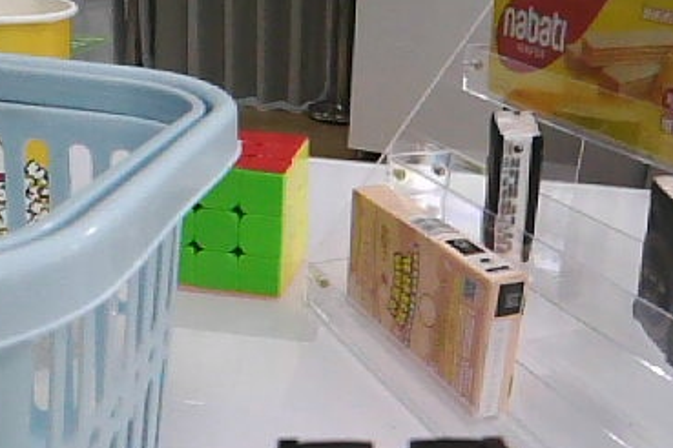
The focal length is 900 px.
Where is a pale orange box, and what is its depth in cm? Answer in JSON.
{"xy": [436, 295], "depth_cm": 49.9}
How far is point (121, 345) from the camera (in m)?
0.31
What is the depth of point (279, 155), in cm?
60.9
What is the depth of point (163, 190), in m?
0.26
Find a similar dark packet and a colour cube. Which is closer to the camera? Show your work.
Similar dark packet: pixel (513, 177), depth ~ 48.8 cm
Colour cube: pixel (245, 213), depth ~ 59.1 cm
Comparison: 48.8 < 59.1
Closer: similar dark packet
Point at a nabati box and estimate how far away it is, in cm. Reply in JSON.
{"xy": [646, 31], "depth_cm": 46.2}
